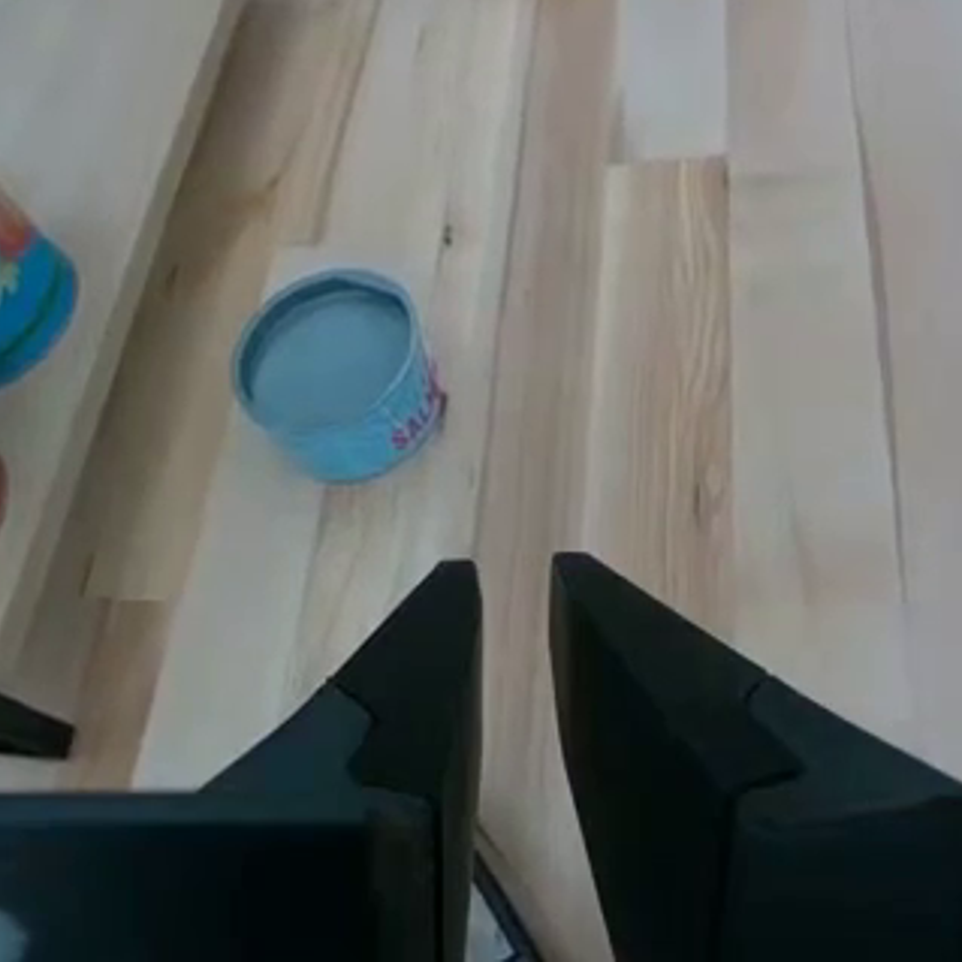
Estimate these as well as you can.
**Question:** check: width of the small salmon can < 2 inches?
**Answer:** No.

